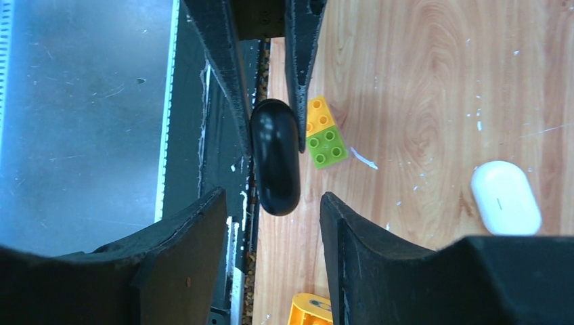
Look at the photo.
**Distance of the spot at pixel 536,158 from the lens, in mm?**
From where the picture was taken, the spot at pixel 536,158 is about 247 millimetres away.

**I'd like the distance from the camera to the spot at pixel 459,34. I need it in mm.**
The range from the camera to the spot at pixel 459,34 is 270 millimetres.

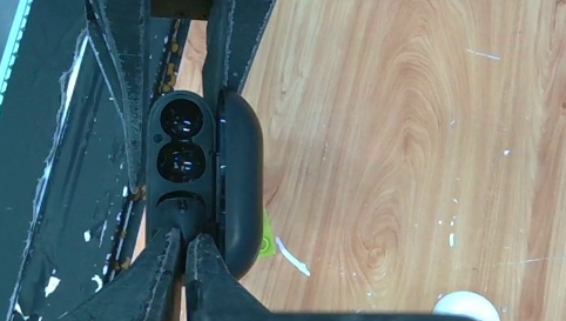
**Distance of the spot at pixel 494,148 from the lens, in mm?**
From where the picture was taken, the spot at pixel 494,148 is about 368 millimetres away.

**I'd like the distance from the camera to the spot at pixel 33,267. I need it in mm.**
The range from the camera to the spot at pixel 33,267 is 344 millimetres.

